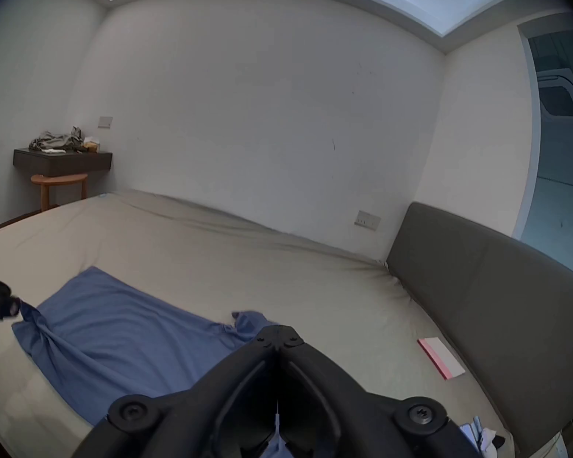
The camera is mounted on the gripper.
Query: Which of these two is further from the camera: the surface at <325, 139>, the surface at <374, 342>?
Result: The surface at <325, 139>.
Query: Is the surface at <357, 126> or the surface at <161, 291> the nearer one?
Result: The surface at <161, 291>.
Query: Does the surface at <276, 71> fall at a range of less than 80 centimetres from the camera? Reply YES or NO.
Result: NO.
